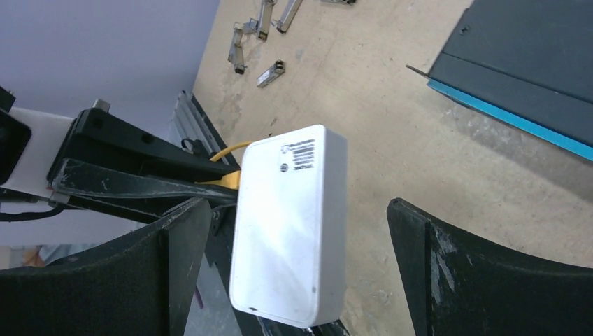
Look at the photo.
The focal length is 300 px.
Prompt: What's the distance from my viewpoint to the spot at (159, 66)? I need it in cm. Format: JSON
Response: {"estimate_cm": 64.0}

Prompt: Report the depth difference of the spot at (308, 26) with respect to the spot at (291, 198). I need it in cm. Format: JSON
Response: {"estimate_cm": 19.3}

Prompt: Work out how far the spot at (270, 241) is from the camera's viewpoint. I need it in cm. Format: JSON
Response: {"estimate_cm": 16.9}

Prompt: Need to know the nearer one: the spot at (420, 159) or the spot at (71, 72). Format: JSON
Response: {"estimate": "spot at (420, 159)"}

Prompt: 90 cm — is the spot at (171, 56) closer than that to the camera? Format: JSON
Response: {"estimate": true}

